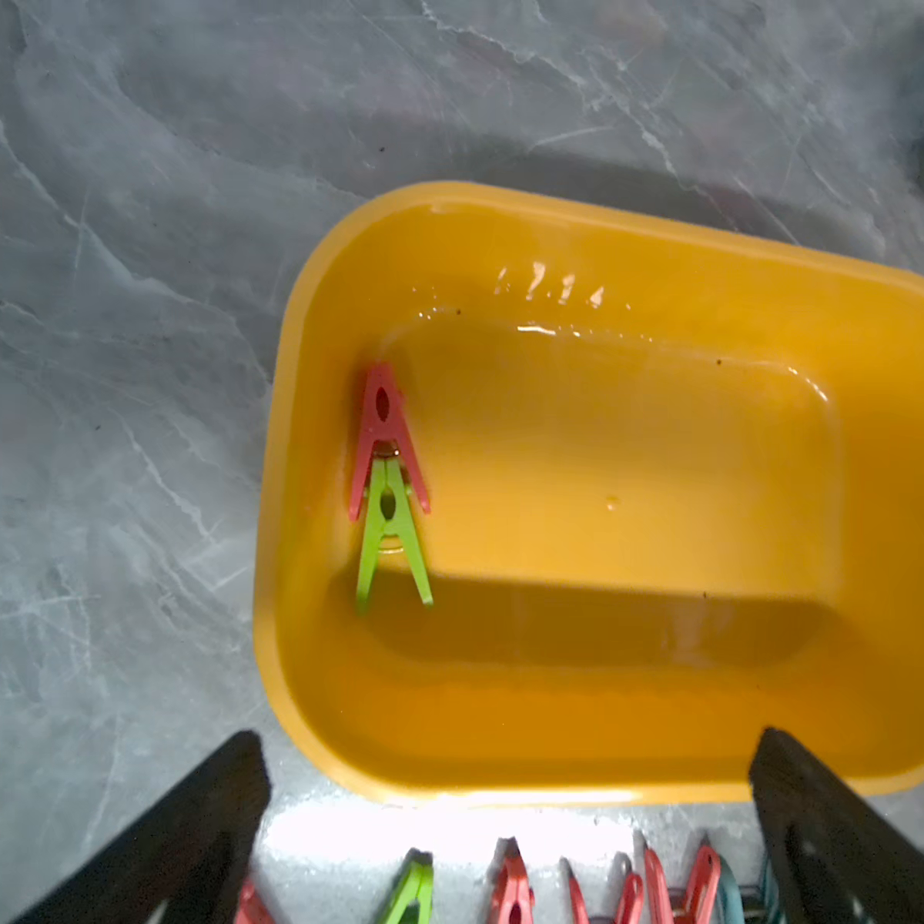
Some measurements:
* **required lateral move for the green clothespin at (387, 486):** left
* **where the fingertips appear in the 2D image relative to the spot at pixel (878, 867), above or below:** above
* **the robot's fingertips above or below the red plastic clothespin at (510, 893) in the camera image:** above
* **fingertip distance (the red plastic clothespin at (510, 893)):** 14.9 cm
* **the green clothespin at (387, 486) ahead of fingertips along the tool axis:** 11.0 cm
